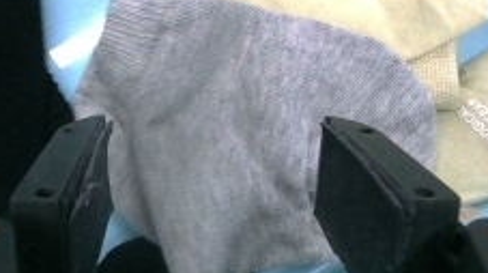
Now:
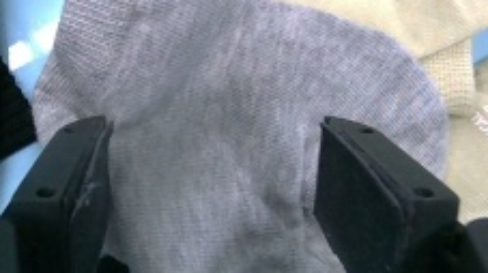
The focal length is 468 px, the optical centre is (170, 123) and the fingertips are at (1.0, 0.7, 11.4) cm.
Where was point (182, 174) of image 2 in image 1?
[202, 162]
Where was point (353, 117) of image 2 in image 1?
[351, 113]
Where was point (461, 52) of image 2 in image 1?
[446, 53]
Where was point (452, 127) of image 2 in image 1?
[440, 120]
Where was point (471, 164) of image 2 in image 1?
[458, 151]
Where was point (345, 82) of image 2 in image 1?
[341, 82]
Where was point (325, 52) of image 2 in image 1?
[323, 56]
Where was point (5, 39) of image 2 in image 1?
[49, 48]
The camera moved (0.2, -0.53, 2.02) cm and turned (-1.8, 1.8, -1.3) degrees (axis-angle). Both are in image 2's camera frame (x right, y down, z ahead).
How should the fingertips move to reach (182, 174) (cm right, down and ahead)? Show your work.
In image 1: (202, 162)
Lens distortion: small
Corrected for the turn = (202, 162) rotated by (1.8, -1.8, 1.3) degrees = (186, 148)
Disparity in y = 148 - 174 = -26 px
Pixels from centre = 148 - 123 = 25 px
Depth = (focal length * move down - pixels from centre * move ahead) / disparity = (468 * (-0.53) - 25 * 2.02) / (-26) = (-248.04 - 50.5) / (-26) = -298.54 / (-26) = 11.5 cm
Right of the camera = (x - centre x) * depth / focal length = (182 - 170) * 11.5 / 468 = 0.3 cm
Down from the camera = (y - centre y) * depth / focal length = (174 - 123) * 11.5 / 468 = 1.3 cm
Offset = (right, down, depth) - fingertips = (0.3, 1.3, 11.5) - (1.0, 0.7, 11.4) = (-0.7, 0.6, 0.1) cm
If I closed now, would that point be between the fingertips? yes
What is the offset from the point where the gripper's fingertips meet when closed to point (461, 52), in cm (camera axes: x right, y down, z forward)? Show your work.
In image 1: (446, 53)
Lens distortion: small
Corrected for the turn = (446, 53) rotated by (1.8, -1.8, 1.3) degrees = (429, 45)
Disparity in x = 429 - 461 = -32 px
Pixels from centre = 429 - 170 = 259 px
Depth = (focal length * move right - pixels from centre * move ahead) / disparity = (468 * 0.2 - 259 * 2.02) / (-32) = (93.6 - 523.18) / (-32) = -429.58 / (-32) = 13.4 cm
Right of the camera = (x - centre x) * depth / focal length = (461 - 170) * 13.4 / 468 = 8.3 cm
Down from the camera = (y - centre y) * depth / focal length = (52 - 123) * 13.4 / 468 = -2.0 cm
Offset = (right, down, depth) - fingertips = (8.3, -2.0, 13.4) - (1.0, 0.7, 11.4) = (7.3, -2.7, 2.0) cm
If I closed now, would that point be between the fingertips? no
